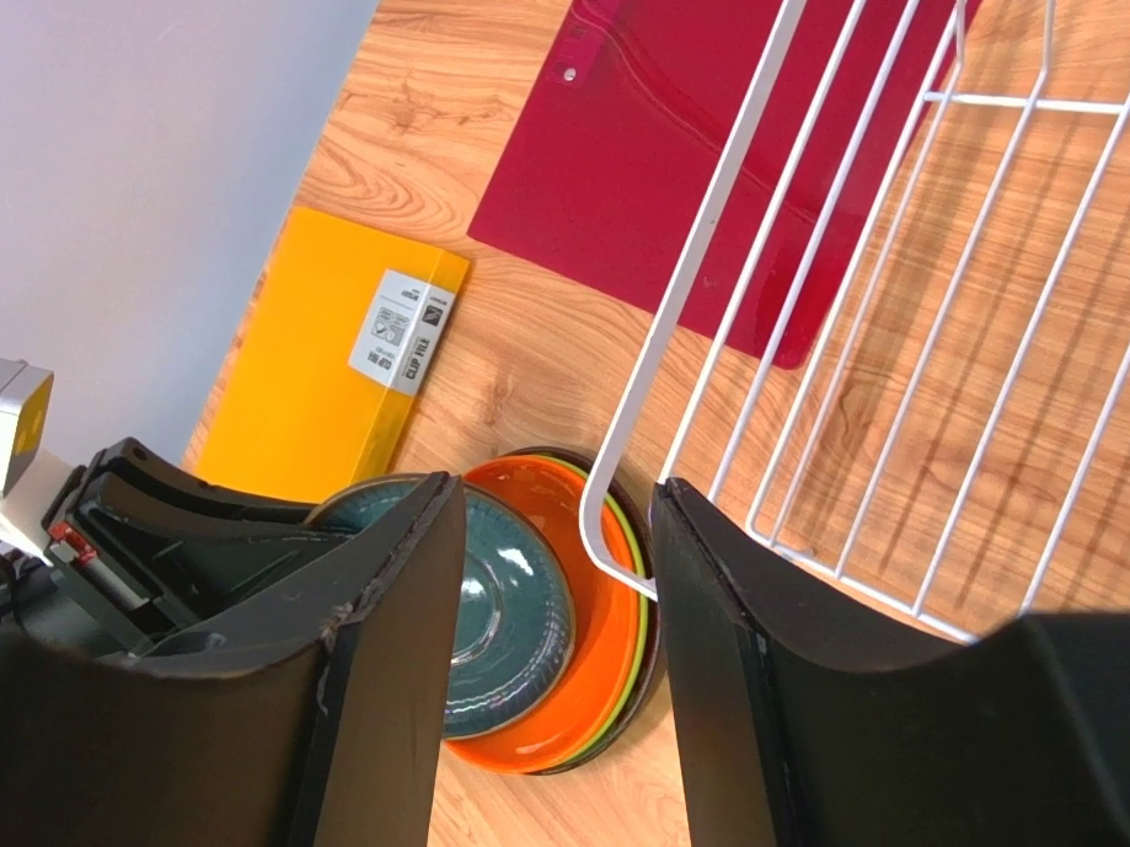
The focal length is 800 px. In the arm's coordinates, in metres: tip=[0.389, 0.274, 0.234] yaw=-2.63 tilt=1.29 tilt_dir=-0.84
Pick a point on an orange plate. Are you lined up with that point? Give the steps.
Orange plate: at (530, 482)
Spot straight below the gripper: (889, 587)
Offset right in the image: about -0.160 m
Offset up in the image: about 0.061 m
Image right, in the arm's axes = (cos(yaw), sin(yaw)) = (cos(-2.63), sin(-2.63)) = (-0.872, -0.490)
Image up, in the arm's axes = (-sin(yaw), cos(yaw)) = (0.490, -0.872)
Move = offset right * image right + offset up * image up = -0.160 * (-0.872, -0.490) + 0.061 * (0.490, -0.872) = (0.169, 0.025) m
Target = tip + move = (0.389, 0.274) + (0.169, 0.025) = (0.558, 0.299) m
Distance to move = sqrt(0.169^2 + 0.025^2) = 0.171 m
Lined up (within 0.02 m)? 0.171 >= 0.02, so no
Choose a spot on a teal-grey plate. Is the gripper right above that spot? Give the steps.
Teal-grey plate: at (513, 609)
Spot straight below the gripper: (889, 587)
Offset right in the image: about -0.154 m
Offset up in the image: about -0.003 m
Image right, in the arm's axes = (cos(yaw), sin(yaw)) = (cos(-2.63), sin(-2.63)) = (-0.872, -0.490)
Image up, in the arm's axes = (-sin(yaw), cos(yaw)) = (0.490, -0.872)
Move = offset right * image right + offset up * image up = -0.154 * (-0.872, -0.490) + (-0.003) * (0.490, -0.872) = (0.133, 0.078) m
Target = tip + move = (0.389, 0.274) + (0.133, 0.078) = (0.522, 0.352) m
Distance to move = sqrt(0.133^2 + 0.078^2) = 0.154 m
Lined up (within 0.02 m)? 0.154 >= 0.02, so no
